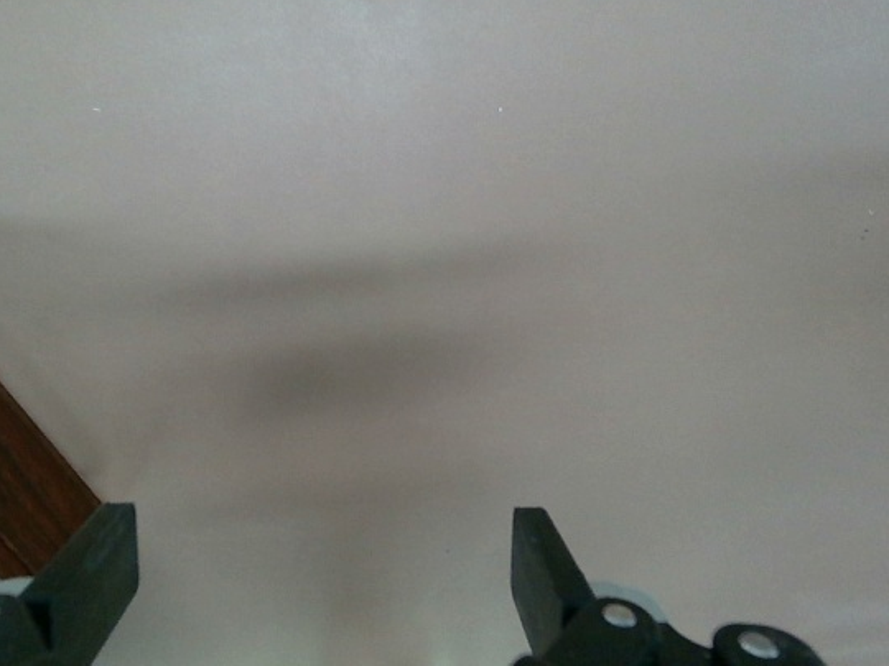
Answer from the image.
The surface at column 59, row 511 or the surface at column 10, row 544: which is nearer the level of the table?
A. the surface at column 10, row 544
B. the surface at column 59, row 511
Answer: B
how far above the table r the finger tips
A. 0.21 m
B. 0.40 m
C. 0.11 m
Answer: B
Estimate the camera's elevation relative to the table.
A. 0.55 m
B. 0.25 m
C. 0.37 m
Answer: A
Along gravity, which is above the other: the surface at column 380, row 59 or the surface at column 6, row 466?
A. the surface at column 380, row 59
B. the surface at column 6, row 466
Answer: B
